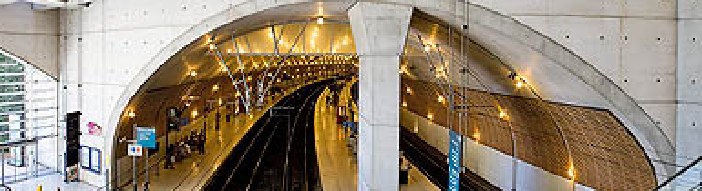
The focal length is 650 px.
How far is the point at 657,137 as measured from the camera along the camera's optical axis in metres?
12.9

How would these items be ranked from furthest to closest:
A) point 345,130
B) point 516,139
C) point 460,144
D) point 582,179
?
point 345,130
point 516,139
point 582,179
point 460,144

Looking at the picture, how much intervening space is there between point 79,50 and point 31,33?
1.71 m

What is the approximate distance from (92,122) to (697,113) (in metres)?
16.5

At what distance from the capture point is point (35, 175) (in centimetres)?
2220

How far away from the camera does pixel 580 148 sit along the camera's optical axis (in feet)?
52.2

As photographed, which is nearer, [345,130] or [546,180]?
[546,180]

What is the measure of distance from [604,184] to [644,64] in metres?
3.62

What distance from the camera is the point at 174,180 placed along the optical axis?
69.3 feet

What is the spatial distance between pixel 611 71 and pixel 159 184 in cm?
1406

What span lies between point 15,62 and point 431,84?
46.4 feet

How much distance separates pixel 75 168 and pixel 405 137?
17.6m

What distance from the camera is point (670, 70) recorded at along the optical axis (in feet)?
42.2

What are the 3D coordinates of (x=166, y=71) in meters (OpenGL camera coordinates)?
(-5.27, 0.69, -18.76)

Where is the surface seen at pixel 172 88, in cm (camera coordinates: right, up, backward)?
(-600, 25, -2202)

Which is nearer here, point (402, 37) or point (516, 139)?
point (402, 37)

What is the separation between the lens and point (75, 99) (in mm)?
20846

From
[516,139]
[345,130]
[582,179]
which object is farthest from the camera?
[345,130]

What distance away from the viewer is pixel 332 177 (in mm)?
22020

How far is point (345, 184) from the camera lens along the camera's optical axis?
68.1 feet

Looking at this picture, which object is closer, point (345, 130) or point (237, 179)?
point (237, 179)

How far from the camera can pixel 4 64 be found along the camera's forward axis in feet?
71.4

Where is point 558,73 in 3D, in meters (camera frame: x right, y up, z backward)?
(4.35, 0.46, -13.34)
